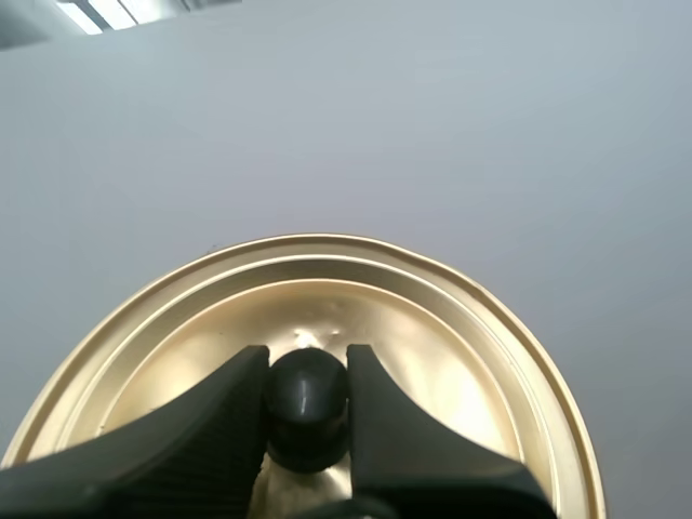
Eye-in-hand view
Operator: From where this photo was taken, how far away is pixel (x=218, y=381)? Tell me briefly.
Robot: The camera is 3.8 inches from pixel (x=218, y=381).
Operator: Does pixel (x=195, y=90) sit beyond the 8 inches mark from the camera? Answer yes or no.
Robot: Yes
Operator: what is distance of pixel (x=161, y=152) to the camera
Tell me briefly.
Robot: Roughly 11.0 inches.
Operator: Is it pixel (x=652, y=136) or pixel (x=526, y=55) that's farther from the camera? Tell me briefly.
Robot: Pixel (x=526, y=55) is further away.
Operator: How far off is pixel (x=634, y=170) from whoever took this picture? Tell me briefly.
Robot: Roughly 9.5 inches.
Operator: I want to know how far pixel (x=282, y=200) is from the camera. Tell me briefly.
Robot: That's 10.1 inches.
